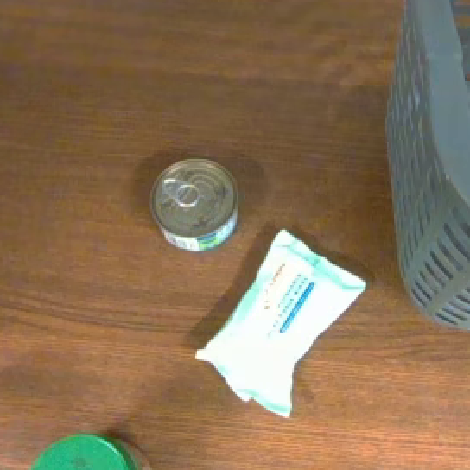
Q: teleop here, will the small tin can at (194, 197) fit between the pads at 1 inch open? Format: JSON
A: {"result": false}
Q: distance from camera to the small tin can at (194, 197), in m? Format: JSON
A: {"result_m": 0.484}
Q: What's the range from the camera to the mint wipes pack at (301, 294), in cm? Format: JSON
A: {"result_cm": 44.9}
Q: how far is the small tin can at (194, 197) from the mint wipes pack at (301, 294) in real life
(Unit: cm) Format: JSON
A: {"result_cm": 12.3}
